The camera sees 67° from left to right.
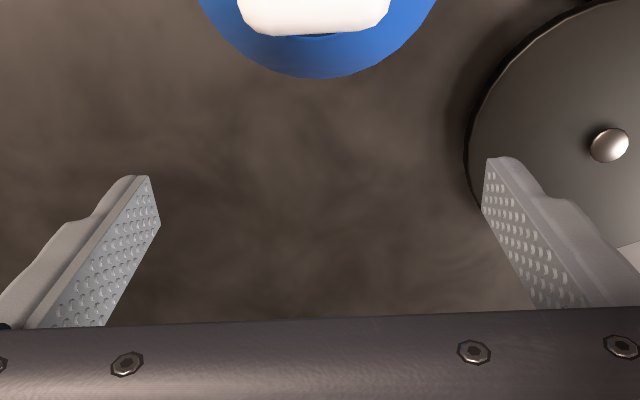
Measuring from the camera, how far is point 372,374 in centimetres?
6.7

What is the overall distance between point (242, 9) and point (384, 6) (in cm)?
2.5

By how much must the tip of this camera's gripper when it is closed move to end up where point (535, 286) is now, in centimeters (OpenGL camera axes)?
(5.5, -2.4, 4.2)

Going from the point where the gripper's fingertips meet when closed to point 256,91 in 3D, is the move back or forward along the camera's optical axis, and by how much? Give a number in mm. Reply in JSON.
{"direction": "forward", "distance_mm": 81}

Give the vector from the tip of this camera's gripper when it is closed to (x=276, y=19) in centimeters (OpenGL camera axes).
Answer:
(-0.7, 2.9, 8.0)

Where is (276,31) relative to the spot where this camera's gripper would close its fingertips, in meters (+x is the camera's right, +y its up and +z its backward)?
(-0.007, 0.028, 0.077)

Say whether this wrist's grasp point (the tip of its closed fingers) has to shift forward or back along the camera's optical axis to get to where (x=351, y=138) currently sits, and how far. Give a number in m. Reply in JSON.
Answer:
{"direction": "forward", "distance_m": 0.092}

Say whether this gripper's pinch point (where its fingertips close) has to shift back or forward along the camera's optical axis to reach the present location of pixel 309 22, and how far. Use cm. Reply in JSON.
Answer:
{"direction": "back", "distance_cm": 7.9}

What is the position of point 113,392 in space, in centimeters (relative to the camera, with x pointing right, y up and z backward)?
(-2.8, -2.7, -6.7)

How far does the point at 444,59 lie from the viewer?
0.236 meters

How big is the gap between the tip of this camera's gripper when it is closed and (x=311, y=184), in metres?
0.106

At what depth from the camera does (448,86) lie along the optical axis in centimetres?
24.2

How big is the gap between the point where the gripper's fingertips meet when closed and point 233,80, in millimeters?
106

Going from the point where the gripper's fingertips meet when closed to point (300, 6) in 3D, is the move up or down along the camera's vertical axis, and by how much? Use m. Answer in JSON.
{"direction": "up", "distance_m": 0.030}

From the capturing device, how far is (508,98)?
235 millimetres

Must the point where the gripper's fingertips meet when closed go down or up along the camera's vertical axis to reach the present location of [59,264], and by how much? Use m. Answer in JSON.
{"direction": "down", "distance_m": 0.018}

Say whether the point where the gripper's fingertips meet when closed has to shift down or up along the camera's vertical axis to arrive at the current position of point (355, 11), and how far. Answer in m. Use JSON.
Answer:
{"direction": "up", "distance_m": 0.030}

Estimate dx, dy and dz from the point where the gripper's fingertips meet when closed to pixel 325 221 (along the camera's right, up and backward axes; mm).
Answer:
(4, -15, -118)
